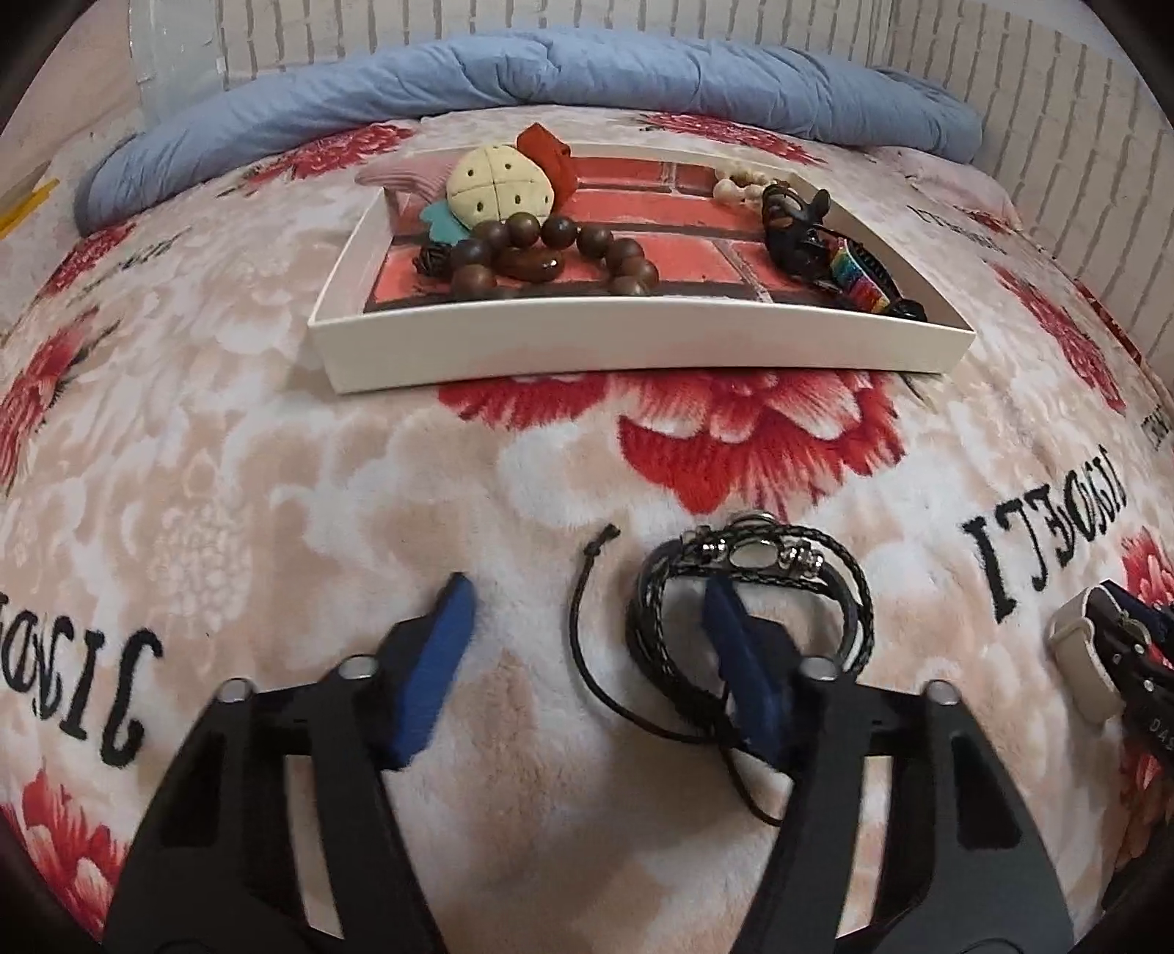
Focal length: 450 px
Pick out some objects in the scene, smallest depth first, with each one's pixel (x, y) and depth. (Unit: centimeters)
1. black bracelet: [755, 547]; 13.1 cm
2. white shallow box: [359, 351]; 14.2 cm
3. brown wooden bead bracelet: [519, 247]; 20.7 cm

